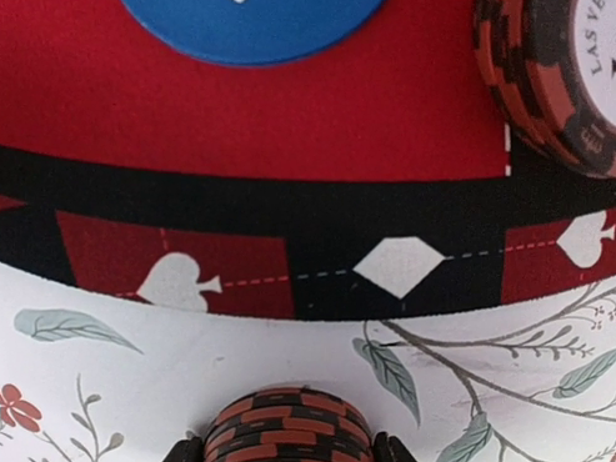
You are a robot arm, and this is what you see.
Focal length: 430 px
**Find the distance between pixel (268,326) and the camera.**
8.2 centimetres, roughly.

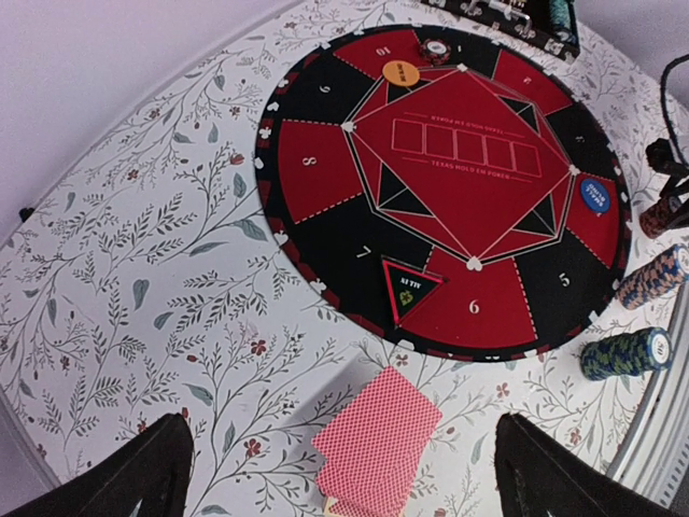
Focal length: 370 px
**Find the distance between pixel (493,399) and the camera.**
30.2 centimetres, roughly.

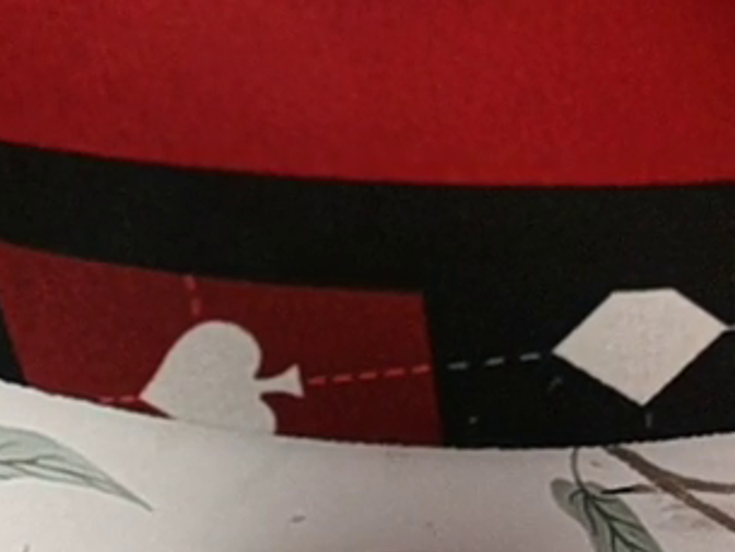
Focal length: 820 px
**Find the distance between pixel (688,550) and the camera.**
8.8 centimetres, roughly.

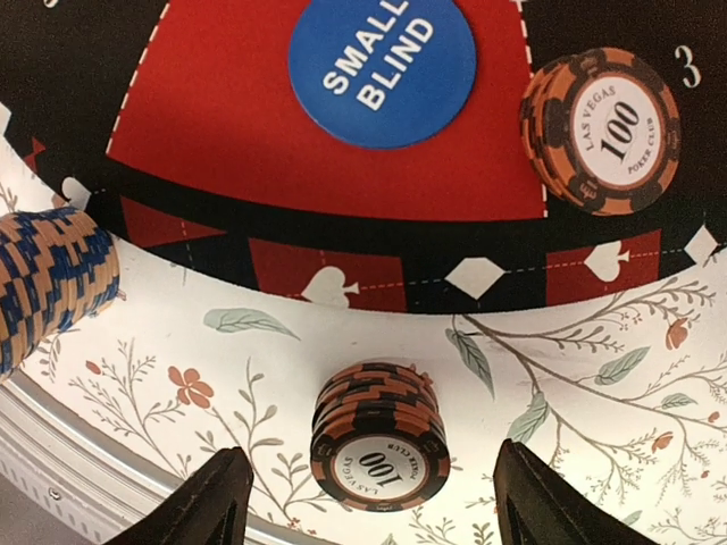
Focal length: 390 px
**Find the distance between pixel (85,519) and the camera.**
16.9 centimetres, roughly.

